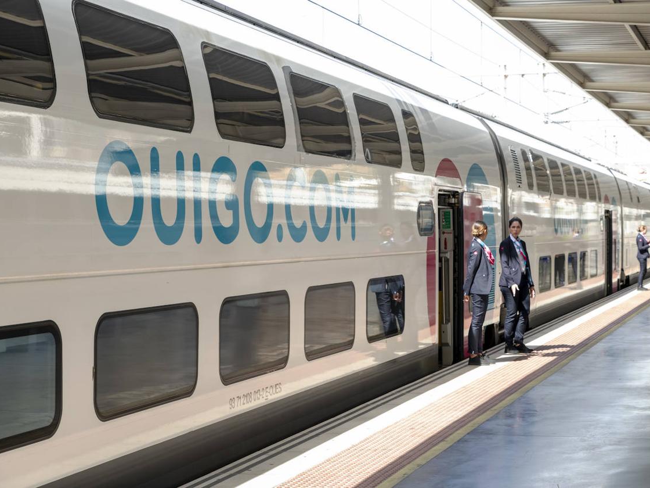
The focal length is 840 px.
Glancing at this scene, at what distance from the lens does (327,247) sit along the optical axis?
22.6ft

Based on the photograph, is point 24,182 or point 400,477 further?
point 400,477

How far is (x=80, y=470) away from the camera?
14.0 ft

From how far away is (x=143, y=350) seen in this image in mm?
4713

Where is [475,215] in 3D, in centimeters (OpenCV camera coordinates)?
(191, -37, 1071)

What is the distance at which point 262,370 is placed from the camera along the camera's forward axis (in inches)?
235

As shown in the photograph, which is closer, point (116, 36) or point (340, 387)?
point (116, 36)

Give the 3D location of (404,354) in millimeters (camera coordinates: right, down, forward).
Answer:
(821, 1137, 8655)

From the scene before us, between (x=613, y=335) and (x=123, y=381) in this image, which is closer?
(x=123, y=381)

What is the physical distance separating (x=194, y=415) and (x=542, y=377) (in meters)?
5.21

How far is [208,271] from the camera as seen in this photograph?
533 cm

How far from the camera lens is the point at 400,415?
7444mm

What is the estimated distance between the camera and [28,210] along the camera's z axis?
3897 mm

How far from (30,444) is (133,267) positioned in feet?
3.68

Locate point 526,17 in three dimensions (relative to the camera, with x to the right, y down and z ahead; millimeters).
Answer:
(3475, -3906, 14532)

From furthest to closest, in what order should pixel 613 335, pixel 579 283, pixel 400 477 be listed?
pixel 579 283 > pixel 613 335 > pixel 400 477

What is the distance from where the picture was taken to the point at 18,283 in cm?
383

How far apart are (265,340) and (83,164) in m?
2.17

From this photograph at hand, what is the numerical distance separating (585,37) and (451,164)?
8.86 metres

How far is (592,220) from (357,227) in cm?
1278

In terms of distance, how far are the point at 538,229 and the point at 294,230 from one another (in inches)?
334

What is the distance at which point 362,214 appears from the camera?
296 inches

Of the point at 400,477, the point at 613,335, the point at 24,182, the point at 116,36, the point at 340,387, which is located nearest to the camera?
the point at 24,182
